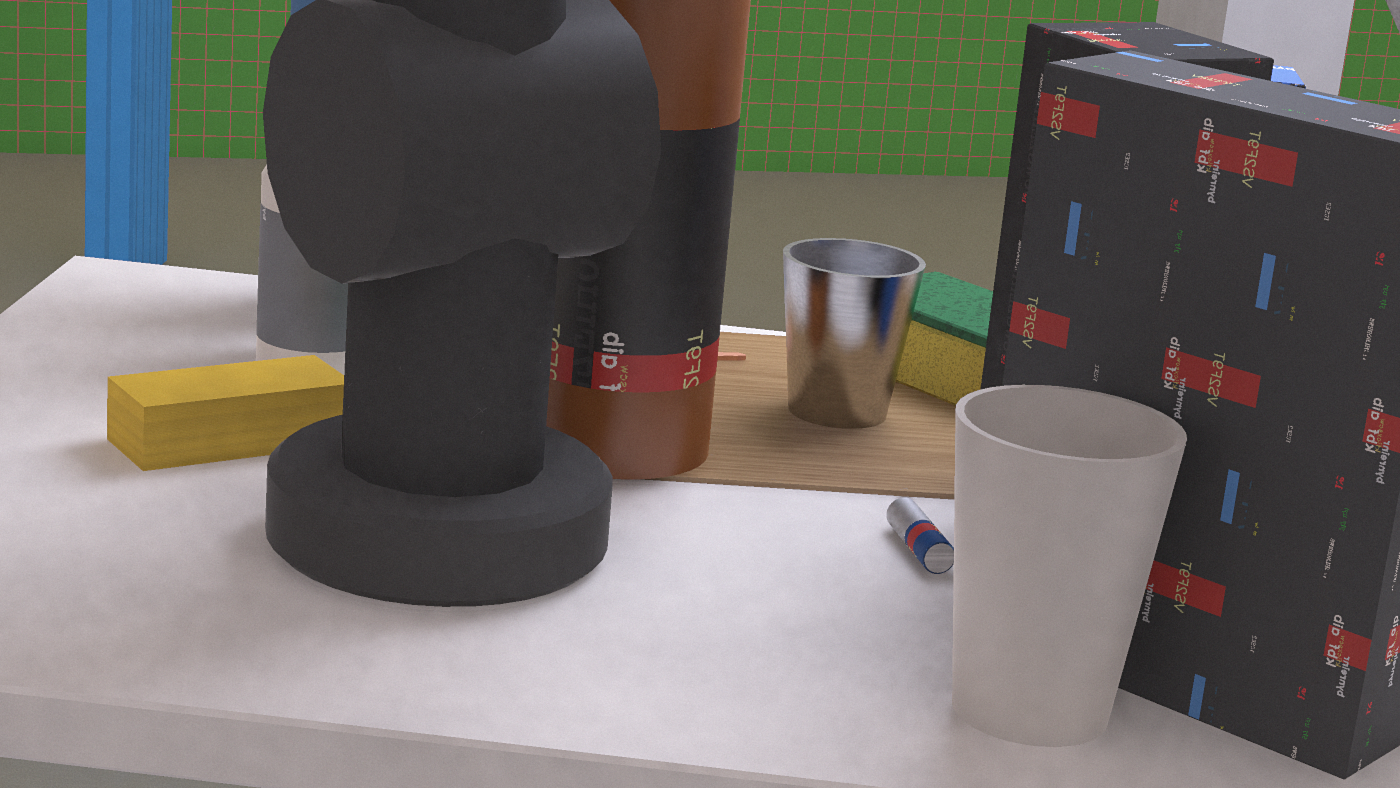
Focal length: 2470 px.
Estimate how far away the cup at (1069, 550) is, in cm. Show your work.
Physical size ≈ 12.8 cm
Endpoints: (1067, 745), (1071, 388)
Apparent size = sqrt((1071 - 1067)^2 + (745 - 388)^2) = 357 px
Depth = focal length * physical size / apparent size = 2470 * 12.8 / 357 = 88.6 cm
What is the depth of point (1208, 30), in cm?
217.5
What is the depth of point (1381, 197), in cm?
80.7
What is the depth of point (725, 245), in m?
1.070
